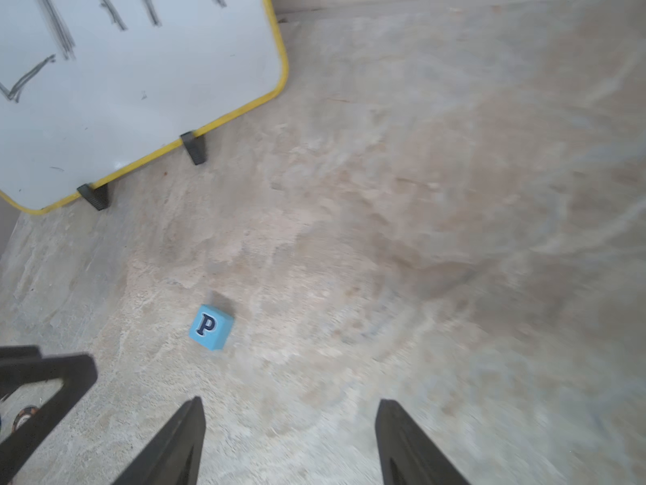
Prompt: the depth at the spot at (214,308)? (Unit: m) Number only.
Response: 0.239

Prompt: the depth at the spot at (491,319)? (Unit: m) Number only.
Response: 0.209

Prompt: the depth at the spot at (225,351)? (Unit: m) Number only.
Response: 0.238

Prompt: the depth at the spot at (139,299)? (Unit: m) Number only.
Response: 0.271

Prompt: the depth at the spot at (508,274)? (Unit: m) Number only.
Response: 0.215

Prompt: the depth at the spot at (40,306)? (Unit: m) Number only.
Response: 0.295

